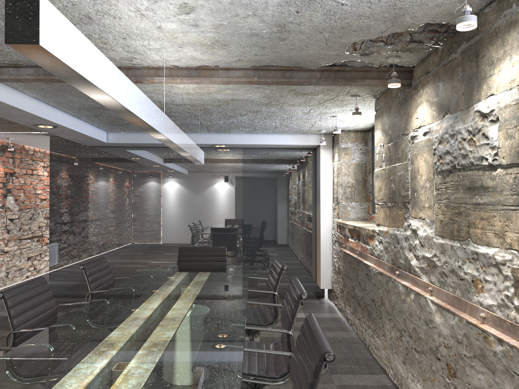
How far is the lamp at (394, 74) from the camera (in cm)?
266.3
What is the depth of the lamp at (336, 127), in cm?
450.5
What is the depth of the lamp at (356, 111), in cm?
363.3
